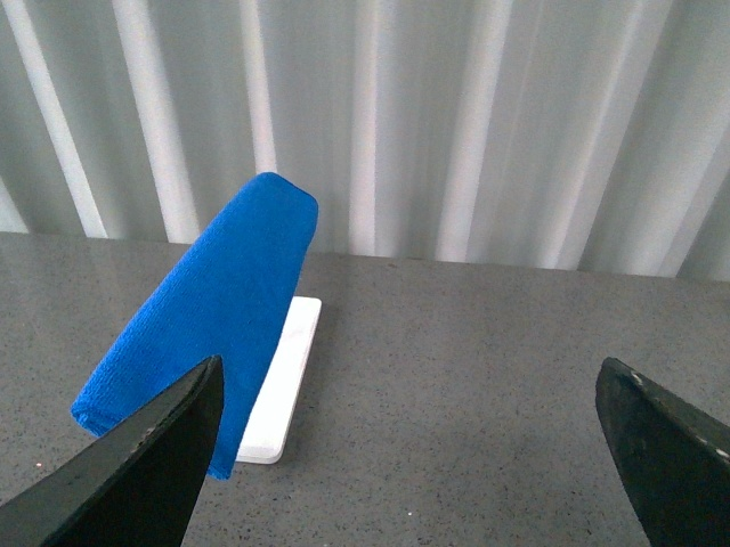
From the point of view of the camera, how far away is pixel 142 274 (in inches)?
25.36

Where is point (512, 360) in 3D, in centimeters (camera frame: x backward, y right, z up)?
(-51.8, 16.9, -9.1)

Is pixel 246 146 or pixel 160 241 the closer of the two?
pixel 246 146

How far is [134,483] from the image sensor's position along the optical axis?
0.223ft

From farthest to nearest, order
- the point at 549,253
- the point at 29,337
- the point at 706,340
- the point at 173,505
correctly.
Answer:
1. the point at 549,253
2. the point at 706,340
3. the point at 29,337
4. the point at 173,505

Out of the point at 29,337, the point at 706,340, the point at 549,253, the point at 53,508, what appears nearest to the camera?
the point at 53,508

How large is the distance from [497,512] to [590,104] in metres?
0.506

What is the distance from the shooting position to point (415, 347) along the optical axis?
53.0cm

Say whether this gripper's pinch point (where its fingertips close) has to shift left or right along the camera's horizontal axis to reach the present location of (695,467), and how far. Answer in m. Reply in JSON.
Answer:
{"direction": "right", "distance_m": 0.045}

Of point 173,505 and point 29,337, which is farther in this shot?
point 29,337

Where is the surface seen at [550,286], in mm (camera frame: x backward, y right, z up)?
(-673, 275, -9)

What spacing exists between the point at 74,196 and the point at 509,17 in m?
0.652

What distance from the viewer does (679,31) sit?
21.46 inches

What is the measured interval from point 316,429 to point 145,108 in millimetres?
483

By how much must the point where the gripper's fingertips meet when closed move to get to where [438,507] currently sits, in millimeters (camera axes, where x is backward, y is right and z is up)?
(-259, 50, -160)

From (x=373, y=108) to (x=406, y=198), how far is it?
0.445 ft

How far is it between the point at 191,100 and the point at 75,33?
15.8 cm

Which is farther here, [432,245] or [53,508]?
[432,245]

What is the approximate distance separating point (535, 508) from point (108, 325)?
1.620 feet

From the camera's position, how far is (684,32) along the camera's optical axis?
1.790 ft

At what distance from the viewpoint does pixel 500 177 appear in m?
0.637

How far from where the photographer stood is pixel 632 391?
0.087 m

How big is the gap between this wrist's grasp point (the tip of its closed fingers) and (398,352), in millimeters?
424

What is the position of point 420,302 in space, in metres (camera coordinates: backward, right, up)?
(-0.615, 0.075, -0.030)

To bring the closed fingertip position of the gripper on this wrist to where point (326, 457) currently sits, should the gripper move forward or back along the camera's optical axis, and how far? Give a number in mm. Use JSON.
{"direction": "forward", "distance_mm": 292}

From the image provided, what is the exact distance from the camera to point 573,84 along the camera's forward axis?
583 millimetres

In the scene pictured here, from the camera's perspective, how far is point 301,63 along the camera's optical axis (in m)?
0.579
